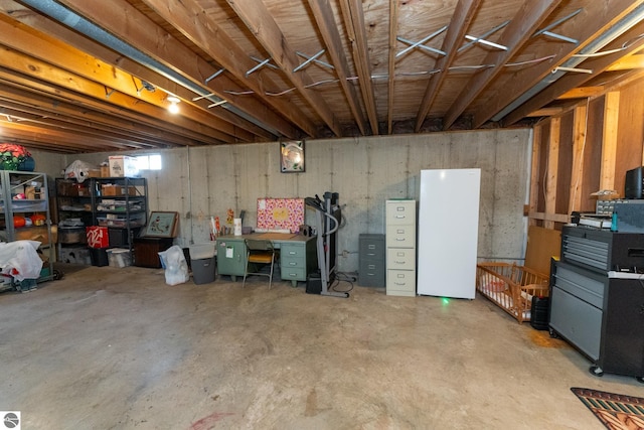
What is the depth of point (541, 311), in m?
2.701
